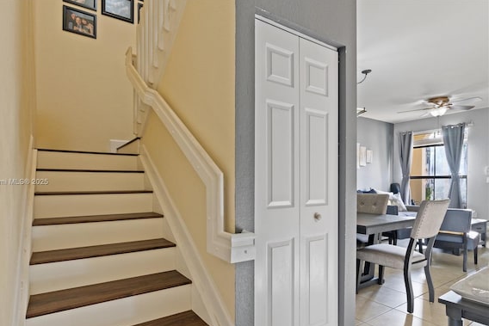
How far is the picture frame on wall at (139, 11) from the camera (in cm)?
402.3
